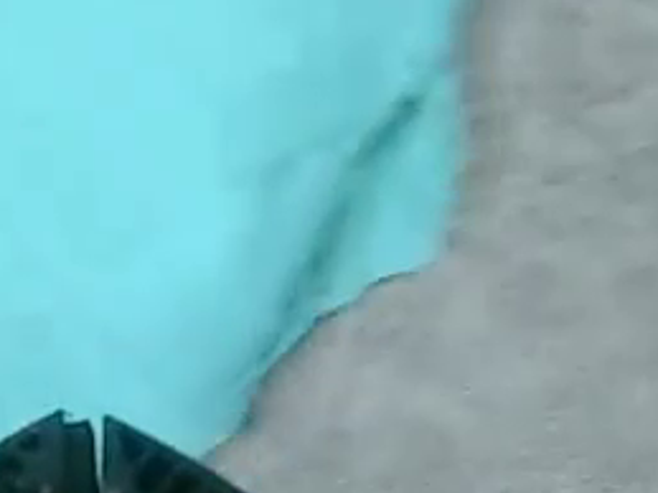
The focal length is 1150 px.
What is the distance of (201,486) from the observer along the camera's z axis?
0.120 m

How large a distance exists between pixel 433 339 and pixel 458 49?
5.4 cm

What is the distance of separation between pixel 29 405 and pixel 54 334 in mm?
16

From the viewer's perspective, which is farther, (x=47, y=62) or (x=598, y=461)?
(x=598, y=461)

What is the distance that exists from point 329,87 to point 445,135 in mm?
22

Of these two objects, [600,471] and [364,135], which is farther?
[600,471]

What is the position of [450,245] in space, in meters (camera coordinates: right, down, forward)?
(0.021, 0.000, 0.209)

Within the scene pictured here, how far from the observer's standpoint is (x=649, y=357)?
0.733ft

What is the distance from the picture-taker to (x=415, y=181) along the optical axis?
0.204 meters

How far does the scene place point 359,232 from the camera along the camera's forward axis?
0.676ft

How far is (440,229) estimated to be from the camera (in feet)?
0.682

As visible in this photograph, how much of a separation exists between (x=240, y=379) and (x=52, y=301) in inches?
1.50

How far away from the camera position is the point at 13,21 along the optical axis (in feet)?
0.605

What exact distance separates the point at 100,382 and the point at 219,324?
0.084ft

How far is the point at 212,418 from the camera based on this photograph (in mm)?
217

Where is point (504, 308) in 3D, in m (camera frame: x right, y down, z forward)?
(0.031, 0.011, 0.216)

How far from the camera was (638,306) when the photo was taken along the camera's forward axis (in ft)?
0.718

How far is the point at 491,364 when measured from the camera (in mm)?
220

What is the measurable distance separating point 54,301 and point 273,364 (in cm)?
4.2

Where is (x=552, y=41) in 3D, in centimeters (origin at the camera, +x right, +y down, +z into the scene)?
(3.6, -3.3, 19.7)
